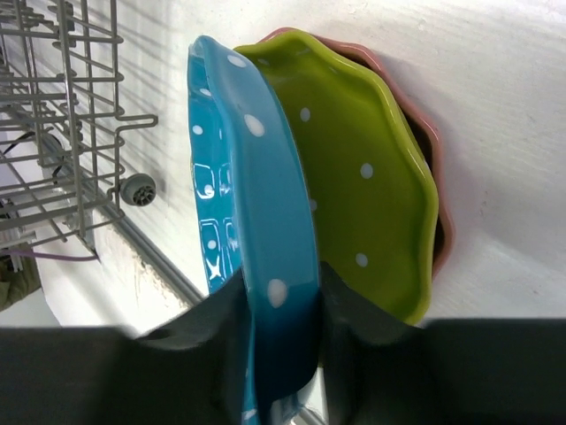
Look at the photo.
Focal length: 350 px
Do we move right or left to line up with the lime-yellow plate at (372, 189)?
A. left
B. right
B. right

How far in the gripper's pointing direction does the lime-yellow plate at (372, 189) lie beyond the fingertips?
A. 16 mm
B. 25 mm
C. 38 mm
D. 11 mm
C. 38 mm

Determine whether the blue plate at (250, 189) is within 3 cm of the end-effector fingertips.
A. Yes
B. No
B. No

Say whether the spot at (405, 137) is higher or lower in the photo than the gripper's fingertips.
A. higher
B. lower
A. higher

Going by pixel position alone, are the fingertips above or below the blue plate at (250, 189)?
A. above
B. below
B. below

